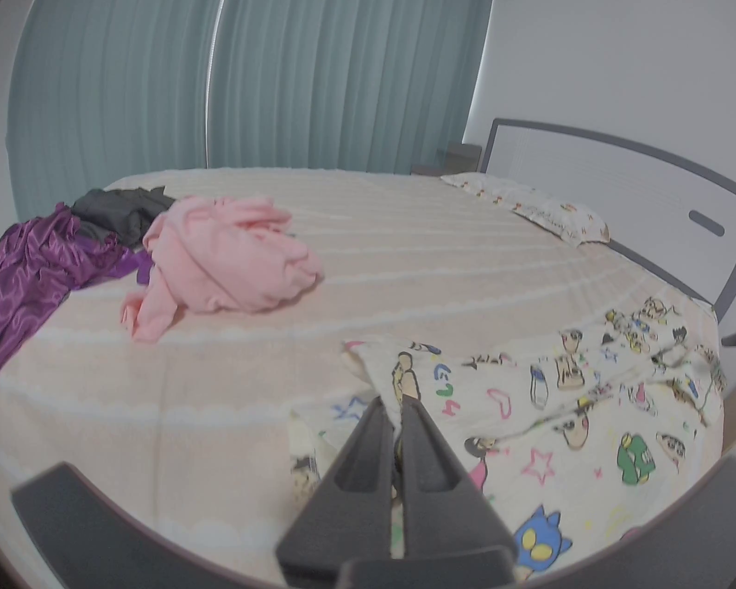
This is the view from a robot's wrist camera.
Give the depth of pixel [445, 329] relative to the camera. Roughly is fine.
around 233 mm
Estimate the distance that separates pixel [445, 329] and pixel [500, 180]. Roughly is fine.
around 1010 mm
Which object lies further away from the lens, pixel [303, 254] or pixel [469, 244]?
pixel [469, 244]
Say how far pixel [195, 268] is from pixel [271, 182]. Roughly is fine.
around 629 mm
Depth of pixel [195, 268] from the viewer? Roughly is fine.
around 203 mm
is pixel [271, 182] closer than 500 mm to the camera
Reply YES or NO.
NO
